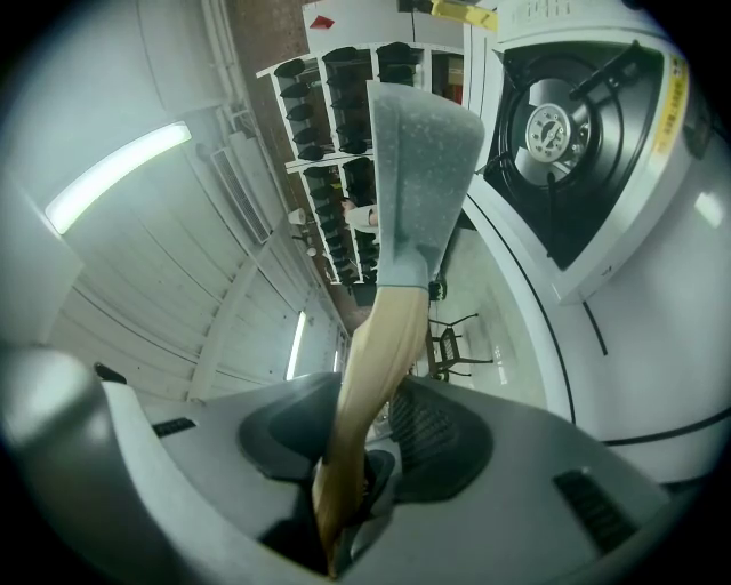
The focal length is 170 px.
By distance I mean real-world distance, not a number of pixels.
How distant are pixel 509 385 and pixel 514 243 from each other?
146.1 centimetres

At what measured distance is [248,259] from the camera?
2.010 metres

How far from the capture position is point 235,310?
1676mm

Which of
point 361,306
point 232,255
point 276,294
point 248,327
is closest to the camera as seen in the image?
point 232,255

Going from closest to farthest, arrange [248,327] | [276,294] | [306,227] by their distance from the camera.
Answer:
[248,327] → [306,227] → [276,294]

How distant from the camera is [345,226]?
2191mm

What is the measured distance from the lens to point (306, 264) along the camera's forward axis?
3478 mm

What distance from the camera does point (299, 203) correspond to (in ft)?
8.019

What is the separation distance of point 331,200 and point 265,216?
957 mm

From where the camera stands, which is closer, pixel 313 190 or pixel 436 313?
pixel 313 190

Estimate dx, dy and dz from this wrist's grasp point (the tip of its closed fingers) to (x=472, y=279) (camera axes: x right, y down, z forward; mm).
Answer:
(1233, -190, 1697)

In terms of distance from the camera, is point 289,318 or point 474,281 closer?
point 474,281

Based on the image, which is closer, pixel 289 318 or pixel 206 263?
pixel 206 263

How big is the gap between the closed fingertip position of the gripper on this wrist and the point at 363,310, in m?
4.464

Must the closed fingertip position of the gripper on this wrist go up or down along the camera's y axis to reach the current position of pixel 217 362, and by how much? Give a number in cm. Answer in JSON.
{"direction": "down", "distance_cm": 67.8}

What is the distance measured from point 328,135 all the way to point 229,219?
5.003 feet

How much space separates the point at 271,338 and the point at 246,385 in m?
0.837

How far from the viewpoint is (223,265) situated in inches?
65.15

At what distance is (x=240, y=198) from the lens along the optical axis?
1.573 m

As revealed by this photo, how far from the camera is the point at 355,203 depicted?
1774 millimetres

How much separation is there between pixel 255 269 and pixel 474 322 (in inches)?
107.99

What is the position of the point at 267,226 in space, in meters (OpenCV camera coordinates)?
(-1.325, -0.870, 2.066)

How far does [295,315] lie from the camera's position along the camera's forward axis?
3.352m

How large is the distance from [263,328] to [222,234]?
4.720 feet

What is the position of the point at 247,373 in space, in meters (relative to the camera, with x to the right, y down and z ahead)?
(-1.602, 1.107, 1.931)

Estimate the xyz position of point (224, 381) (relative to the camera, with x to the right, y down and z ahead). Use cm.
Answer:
(-164.5, 104.6, 153.5)

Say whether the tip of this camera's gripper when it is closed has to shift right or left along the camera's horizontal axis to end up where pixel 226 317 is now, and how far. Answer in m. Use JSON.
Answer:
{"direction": "left", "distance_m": 1.498}
